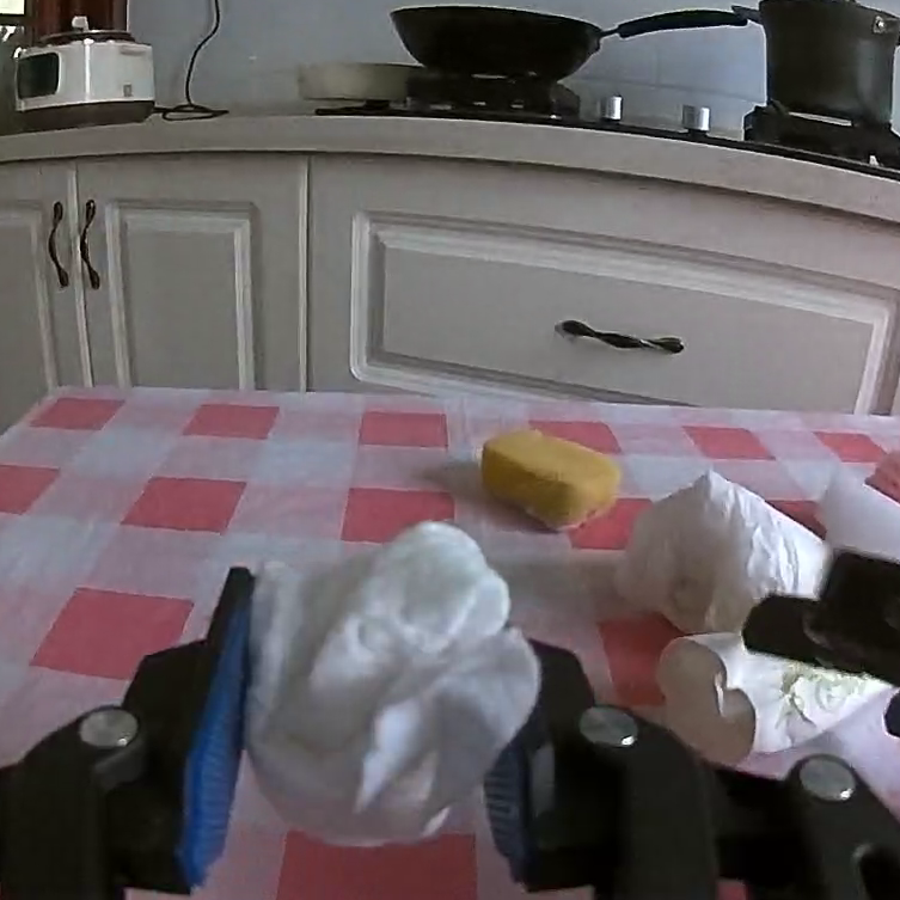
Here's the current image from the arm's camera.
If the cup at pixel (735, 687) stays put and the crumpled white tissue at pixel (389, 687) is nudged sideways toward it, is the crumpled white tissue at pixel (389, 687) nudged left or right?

Right.

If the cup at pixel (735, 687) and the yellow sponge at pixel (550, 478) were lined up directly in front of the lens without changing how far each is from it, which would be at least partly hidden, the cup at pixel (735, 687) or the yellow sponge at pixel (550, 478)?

The yellow sponge.

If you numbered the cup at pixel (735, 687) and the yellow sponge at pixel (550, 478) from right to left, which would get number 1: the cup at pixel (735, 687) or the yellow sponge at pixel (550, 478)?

The cup.

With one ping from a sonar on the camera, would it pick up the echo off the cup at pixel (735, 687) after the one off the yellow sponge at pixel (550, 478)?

No.

